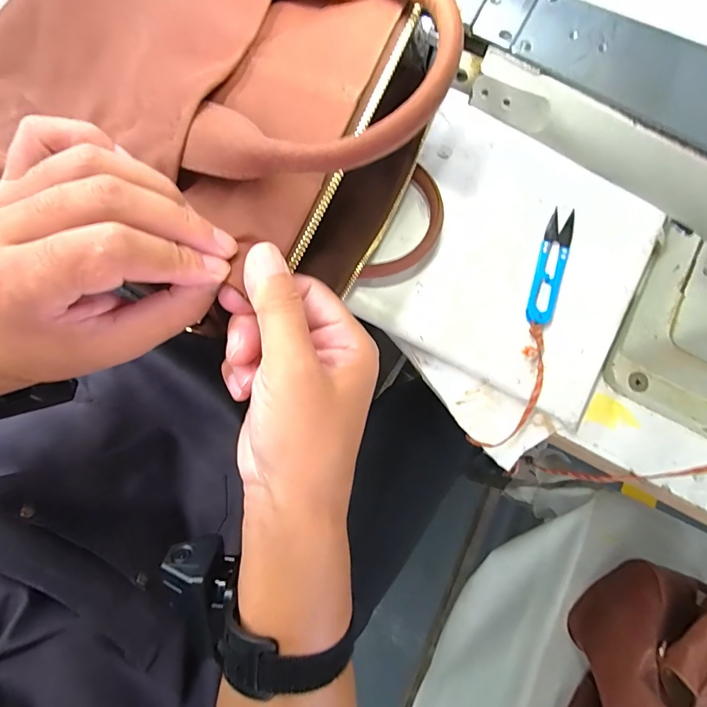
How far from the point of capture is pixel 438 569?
3.159 feet

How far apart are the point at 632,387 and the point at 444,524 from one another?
0.82m

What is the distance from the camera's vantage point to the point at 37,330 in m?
0.17

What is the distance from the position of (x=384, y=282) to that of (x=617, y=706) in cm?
44.1

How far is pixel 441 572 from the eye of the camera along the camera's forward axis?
95.1 centimetres

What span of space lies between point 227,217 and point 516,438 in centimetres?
26.3

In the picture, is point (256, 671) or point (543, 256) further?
point (543, 256)

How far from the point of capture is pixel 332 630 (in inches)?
8.25

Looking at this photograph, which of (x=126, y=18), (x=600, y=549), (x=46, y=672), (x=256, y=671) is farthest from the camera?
(x=600, y=549)

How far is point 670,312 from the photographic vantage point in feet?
0.92

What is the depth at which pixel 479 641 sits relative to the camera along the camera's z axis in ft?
1.98

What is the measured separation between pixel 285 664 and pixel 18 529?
22.5 centimetres

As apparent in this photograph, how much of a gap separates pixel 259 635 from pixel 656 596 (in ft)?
1.36

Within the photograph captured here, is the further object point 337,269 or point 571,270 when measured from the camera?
point 571,270

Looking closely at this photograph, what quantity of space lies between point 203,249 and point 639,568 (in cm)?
52.8

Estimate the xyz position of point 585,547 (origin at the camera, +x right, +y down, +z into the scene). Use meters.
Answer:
(0.280, 0.233, 0.488)

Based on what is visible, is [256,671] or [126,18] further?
[126,18]

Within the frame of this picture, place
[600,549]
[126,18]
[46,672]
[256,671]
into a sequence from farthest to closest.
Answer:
[600,549] > [46,672] > [126,18] > [256,671]

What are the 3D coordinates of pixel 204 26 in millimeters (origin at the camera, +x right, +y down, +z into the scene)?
(-79, -172, 214)

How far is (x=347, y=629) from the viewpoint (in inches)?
8.55

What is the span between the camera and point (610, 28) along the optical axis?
0.651ft

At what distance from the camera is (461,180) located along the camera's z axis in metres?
0.33

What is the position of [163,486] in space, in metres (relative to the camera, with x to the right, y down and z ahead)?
(-0.187, 0.130, 0.399)
